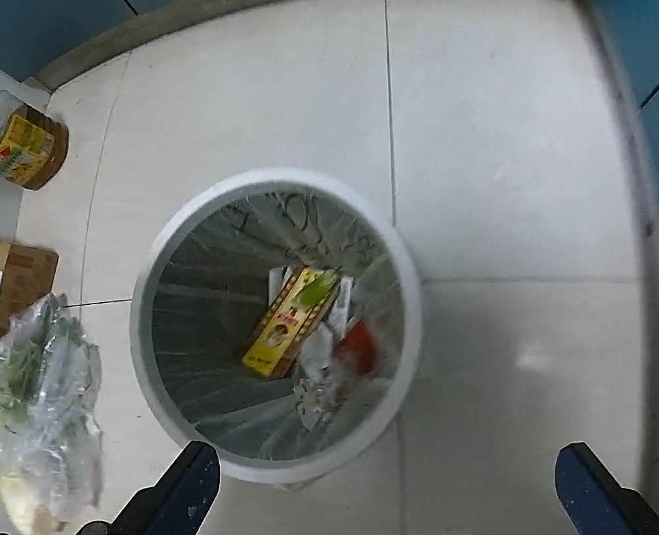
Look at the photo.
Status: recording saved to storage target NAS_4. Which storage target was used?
The recording was saved to NAS_4.

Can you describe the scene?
A round, white-rimmed trash bin stands on a pale tiled floor, with a clear liner and some rubbish inside. To the left are a bottle with a yellow label, a brown cardboard box and a clear plastic bag with greens. Blue surfaces show at the upper corners, and dark gripper fingers show at the bottom.

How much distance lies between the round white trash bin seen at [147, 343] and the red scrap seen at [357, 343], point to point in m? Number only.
0.230

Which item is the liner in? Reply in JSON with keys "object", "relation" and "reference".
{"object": "clear plastic liner", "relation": "in", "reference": "trash bin"}

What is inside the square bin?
The bin is round, not square, and it holds a yellow carton and some scraps.

